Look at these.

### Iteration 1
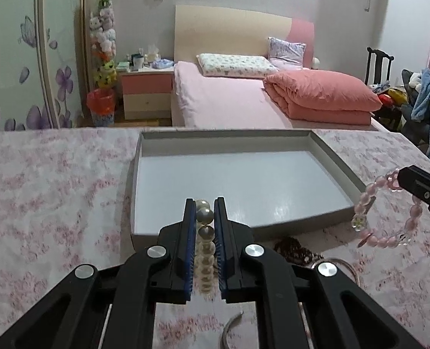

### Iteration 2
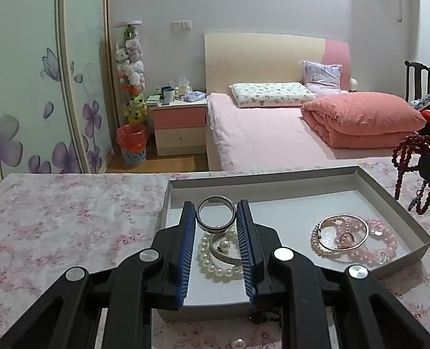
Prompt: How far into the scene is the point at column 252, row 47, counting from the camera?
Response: From where the picture was taken, the point at column 252, row 47 is about 194.2cm away.

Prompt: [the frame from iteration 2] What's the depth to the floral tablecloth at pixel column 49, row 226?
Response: The camera's distance to the floral tablecloth at pixel column 49, row 226 comes out to 30.3cm.

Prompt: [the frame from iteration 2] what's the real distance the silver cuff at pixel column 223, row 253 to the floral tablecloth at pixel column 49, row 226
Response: The floral tablecloth at pixel column 49, row 226 lies at a distance from the silver cuff at pixel column 223, row 253 of about 25.6cm.

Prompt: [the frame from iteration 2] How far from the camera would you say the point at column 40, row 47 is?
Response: Relative to the camera, the point at column 40, row 47 sits at a depth of 91.6cm.

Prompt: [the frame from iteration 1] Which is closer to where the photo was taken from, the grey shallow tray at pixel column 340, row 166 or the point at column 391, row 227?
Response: Of the grey shallow tray at pixel column 340, row 166 and the point at column 391, row 227, the one in front from the camera's view is the point at column 391, row 227.

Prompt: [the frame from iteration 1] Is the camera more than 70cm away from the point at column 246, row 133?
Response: No.

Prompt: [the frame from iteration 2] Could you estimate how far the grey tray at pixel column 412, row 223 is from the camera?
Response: From the look of it, the grey tray at pixel column 412, row 223 is 24.9cm from the camera.

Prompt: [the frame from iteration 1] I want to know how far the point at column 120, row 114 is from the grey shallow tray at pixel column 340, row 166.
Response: The 3D distance between the point at column 120, row 114 and the grey shallow tray at pixel column 340, row 166 comes to 203.5cm.

